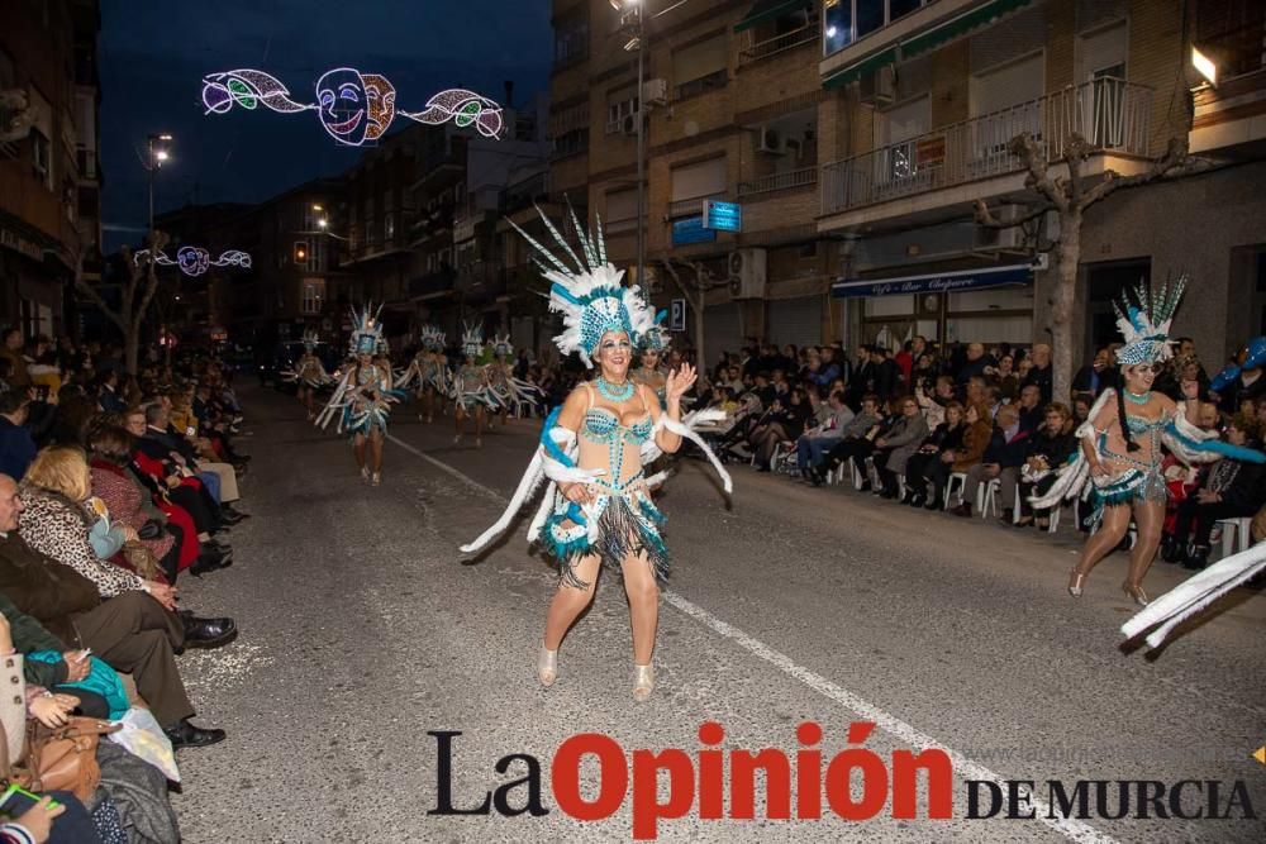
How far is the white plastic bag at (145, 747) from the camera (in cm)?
339.6
